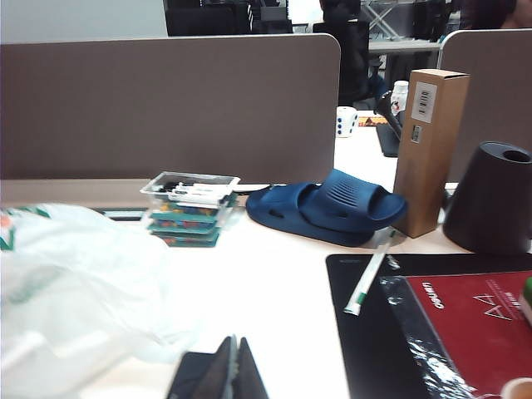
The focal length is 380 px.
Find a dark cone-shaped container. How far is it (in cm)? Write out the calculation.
Pixel: (493, 198)
Edge pixels: (487, 141), (487, 254)
Size in pixels = 254 − 141 = 113 px
Physical size ≈ 19.4 cm
Depth = focal length × physical size ÷ size in pixels = 380 × 19.4 ÷ 113 = 65.2 cm
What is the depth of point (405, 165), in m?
0.68
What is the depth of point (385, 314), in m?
0.54
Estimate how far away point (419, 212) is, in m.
0.69
